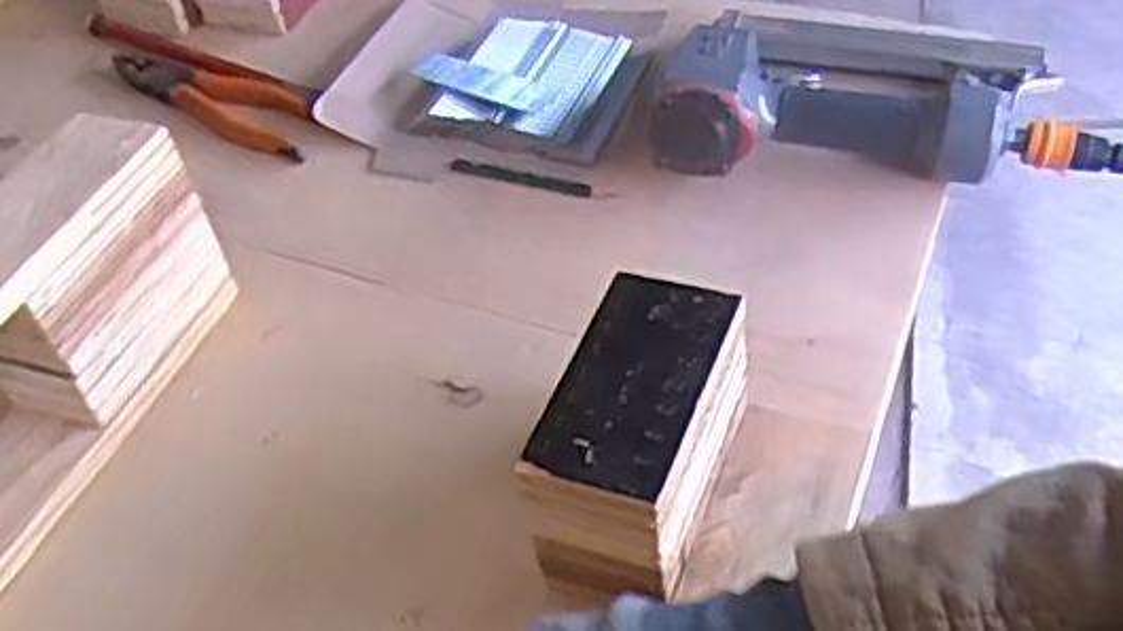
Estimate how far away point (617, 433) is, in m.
0.491
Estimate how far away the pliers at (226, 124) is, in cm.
80.1
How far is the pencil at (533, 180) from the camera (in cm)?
71.7
